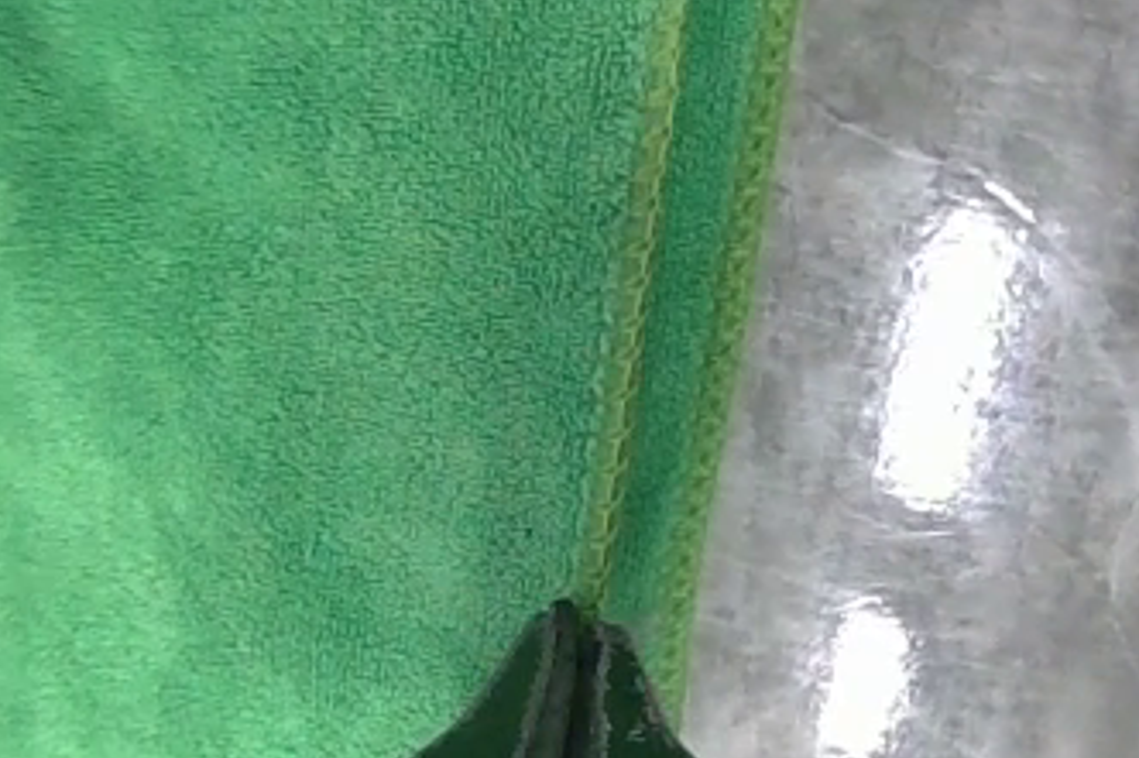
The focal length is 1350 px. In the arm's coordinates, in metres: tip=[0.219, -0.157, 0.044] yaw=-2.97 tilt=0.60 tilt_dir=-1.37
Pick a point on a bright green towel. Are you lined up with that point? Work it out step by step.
Bright green towel: pixel (66, 180)
Where the gripper would land, going straight down: (601, 567)
Gap right in the image ≈ -0.067 m
Gap up in the image ≈ 0.049 m
Image right, in the arm's axes = (cos(yaw), sin(yaw)) = (cos(-2.97), sin(-2.97)) = (-0.985, -0.171)
Image up, in the arm's axes = (-sin(yaw), cos(yaw)) = (0.171, -0.985)
Move = gap right × image right + gap up × image up = -0.067 × (-0.985, -0.171) + 0.049 × (0.171, -0.985) = (0.074, -0.037) m
New position = tip + move = (0.219, -0.157) + (0.074, -0.037) = (0.293, -0.194) m
Distance to move = √(0.074² + (-0.037)²) = 0.083 m
Lined up (within 0.02 m)? 0.083 ≥ 0.02, so no
